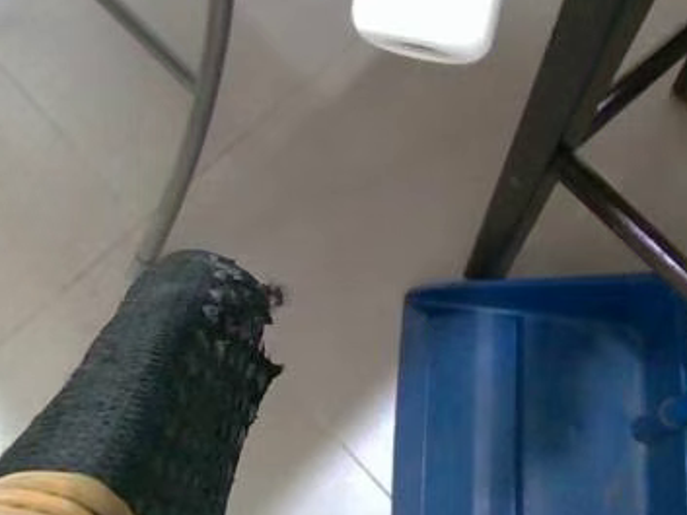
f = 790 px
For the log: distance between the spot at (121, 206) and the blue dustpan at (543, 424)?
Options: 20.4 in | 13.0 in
20.4 in
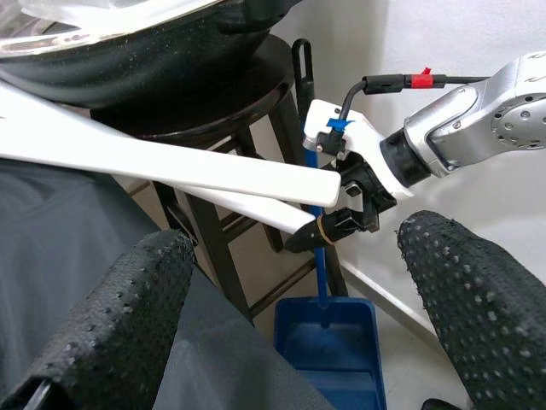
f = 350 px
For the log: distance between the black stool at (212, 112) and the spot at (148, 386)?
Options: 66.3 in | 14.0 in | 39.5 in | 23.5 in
14.0 in
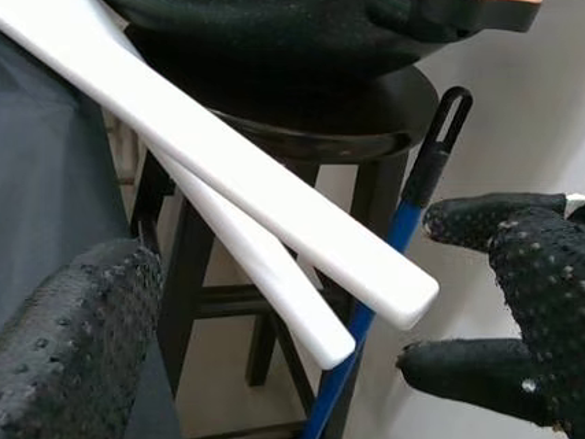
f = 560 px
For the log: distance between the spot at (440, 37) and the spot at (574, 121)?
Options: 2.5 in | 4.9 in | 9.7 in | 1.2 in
9.7 in
